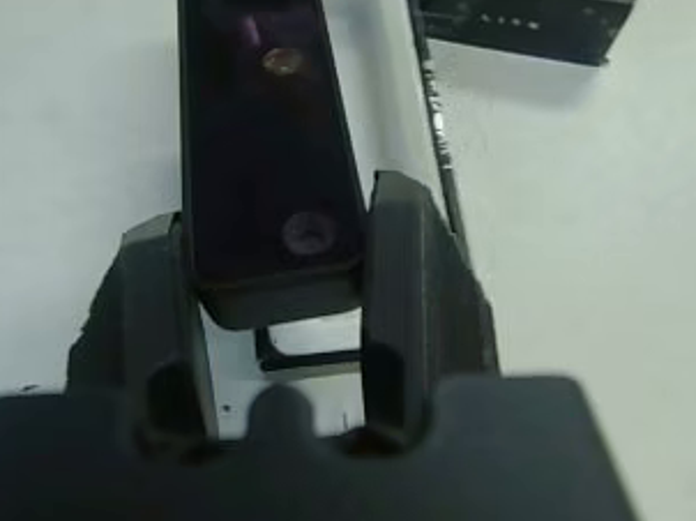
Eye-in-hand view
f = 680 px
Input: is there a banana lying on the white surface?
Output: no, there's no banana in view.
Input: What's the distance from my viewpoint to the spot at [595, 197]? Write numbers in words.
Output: eighteen centimetres
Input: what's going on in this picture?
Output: a dark gripper has its two jaws around a glossy black, box-shaped object over a white surface, with another dark object near the top right.
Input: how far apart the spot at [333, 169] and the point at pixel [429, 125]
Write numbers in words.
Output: six centimetres
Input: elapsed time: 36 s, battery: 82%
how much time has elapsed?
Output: 36 seconds
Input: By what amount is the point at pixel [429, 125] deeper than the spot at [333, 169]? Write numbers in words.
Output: five centimetres
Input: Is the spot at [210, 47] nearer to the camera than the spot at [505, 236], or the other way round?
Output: the spot at [210, 47]
